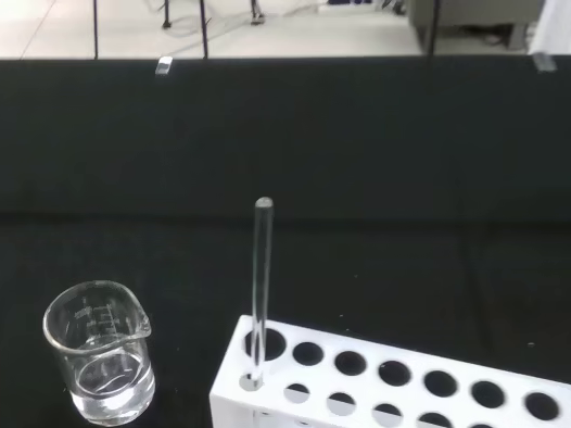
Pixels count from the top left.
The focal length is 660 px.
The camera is 44.8 cm above the work surface.
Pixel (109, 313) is 6.3 cm above the work surface.
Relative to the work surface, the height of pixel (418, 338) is 0.0 cm.
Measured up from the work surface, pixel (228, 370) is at 8.8 cm.
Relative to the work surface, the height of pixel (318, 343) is 8.8 cm.
